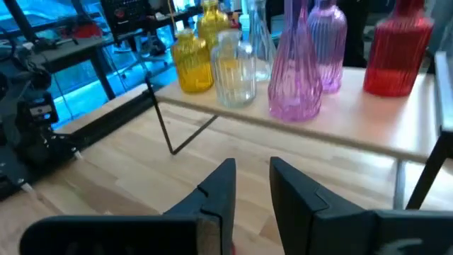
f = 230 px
**What is the lateral distance, with direction, from the gripper tips to the ribbed pink vase at (294, 89)?**
Right by 6.3 centimeters.

**State the distance between the gripper fingertips and the red vase at (403, 30).**
About 26.9 centimeters.

**The ribbed pink vase at (294, 89): still ahead of the fingertips after they advance 10 centimeters in the direction they face? Yes or no?**
Yes.

